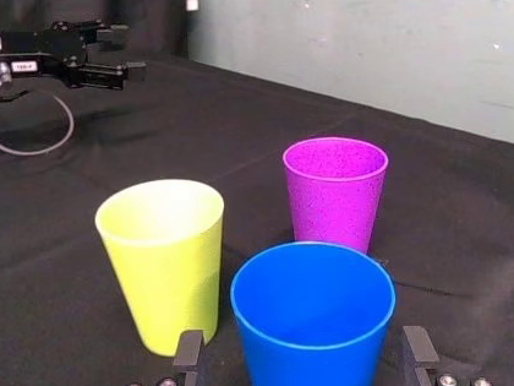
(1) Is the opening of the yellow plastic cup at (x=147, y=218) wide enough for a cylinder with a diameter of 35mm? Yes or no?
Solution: Yes.
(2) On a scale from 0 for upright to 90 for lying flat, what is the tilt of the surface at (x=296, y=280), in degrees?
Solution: 5
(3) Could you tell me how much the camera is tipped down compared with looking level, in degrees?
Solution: 29
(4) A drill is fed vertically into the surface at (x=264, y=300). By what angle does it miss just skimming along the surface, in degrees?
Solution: 6
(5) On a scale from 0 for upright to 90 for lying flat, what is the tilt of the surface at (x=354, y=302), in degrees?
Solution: 4
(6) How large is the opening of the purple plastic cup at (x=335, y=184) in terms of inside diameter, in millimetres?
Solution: 62
